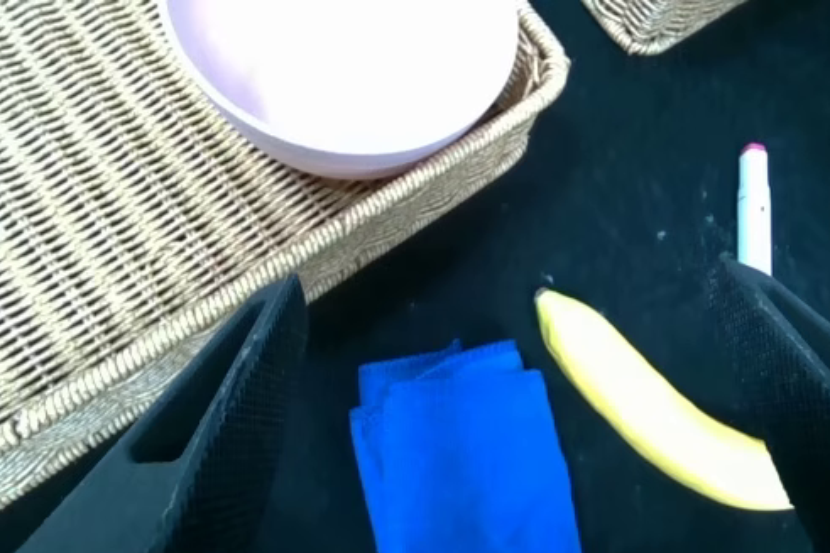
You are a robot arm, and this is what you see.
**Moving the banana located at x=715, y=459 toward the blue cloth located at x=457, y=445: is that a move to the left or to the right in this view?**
left

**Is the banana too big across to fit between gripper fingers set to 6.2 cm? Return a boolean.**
false

